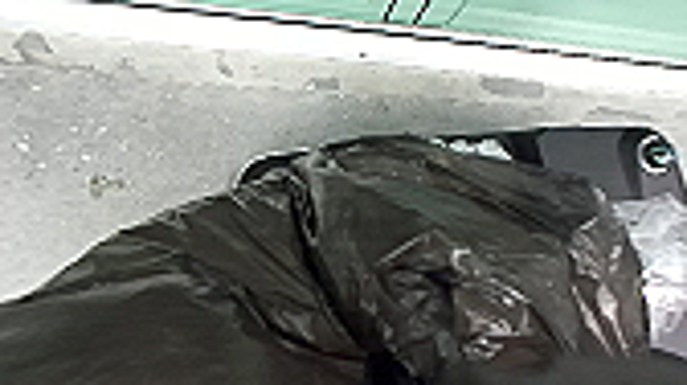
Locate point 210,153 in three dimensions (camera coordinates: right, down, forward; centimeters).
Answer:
(-25.5, -7.5, 71.2)

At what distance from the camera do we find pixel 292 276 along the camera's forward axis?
0.460 ft

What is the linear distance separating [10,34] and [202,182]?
16.47 inches

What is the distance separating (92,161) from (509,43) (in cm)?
88.9

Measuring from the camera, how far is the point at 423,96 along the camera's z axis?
79.3 centimetres

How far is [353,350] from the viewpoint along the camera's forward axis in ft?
0.418

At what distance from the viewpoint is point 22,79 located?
0.661 m

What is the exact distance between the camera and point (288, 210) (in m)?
0.163

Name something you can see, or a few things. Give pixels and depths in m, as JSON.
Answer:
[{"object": "dark trash bag", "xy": [439, 247], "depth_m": 0.126}]

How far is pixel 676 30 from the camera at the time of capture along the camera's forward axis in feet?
2.865

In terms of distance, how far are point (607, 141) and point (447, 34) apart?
0.403 meters

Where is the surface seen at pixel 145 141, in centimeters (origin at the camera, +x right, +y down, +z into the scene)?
(-37.0, -9.6, 69.3)

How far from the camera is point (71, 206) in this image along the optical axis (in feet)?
2.198

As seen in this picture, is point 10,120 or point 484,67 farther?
point 484,67

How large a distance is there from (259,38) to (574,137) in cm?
58.4

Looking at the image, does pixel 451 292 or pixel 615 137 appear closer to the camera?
pixel 451 292

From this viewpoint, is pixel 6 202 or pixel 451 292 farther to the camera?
pixel 6 202

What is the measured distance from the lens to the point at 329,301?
0.132 m
